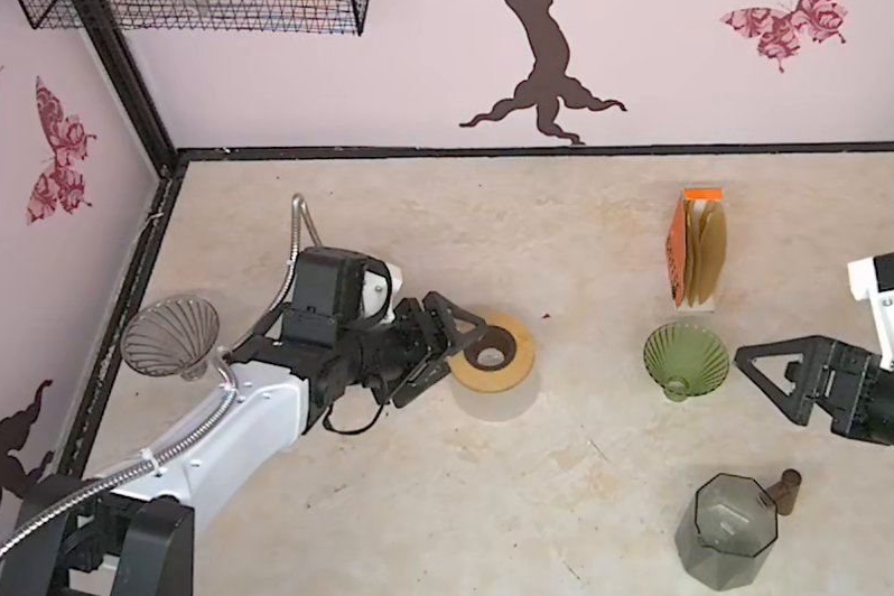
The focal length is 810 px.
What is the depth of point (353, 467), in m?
0.920
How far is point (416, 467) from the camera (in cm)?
92.0
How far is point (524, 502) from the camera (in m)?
0.895
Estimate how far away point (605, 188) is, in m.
1.189
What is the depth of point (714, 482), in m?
0.814
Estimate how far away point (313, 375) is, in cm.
63.4
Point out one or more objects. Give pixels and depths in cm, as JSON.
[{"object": "brown paper filter stack holder", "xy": [698, 226], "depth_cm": 104.5}, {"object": "grey ribbed glass dripper", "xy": [165, 338], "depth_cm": 96.8}, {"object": "grey glass server with knob", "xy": [728, 529], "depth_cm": 92.0}]
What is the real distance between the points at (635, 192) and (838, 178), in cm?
30.9
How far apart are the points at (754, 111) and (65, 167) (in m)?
0.951
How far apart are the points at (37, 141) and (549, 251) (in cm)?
64.5
